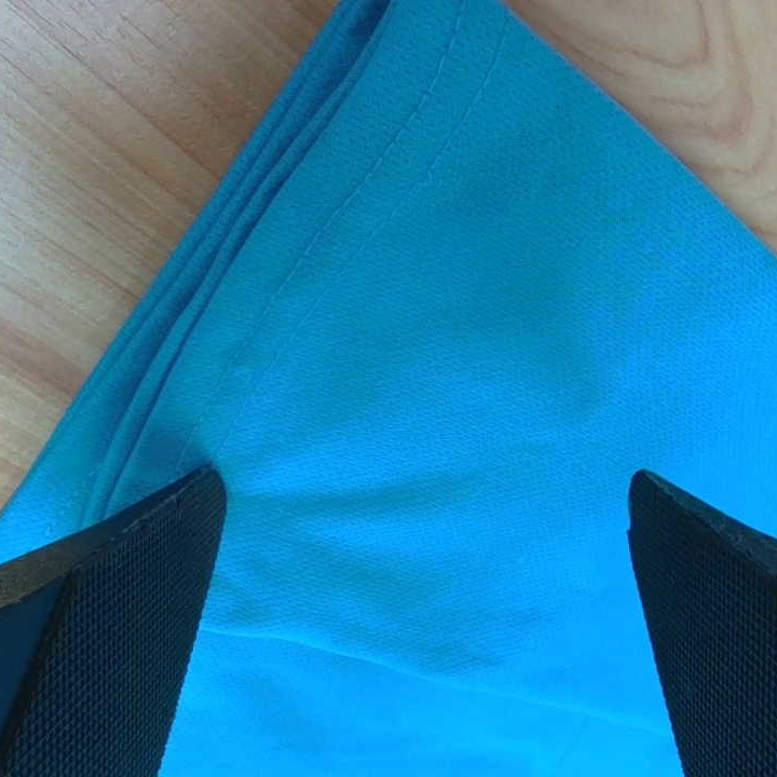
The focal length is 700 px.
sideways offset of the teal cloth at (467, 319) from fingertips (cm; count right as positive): +0.9
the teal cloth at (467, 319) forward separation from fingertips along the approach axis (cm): 2.1
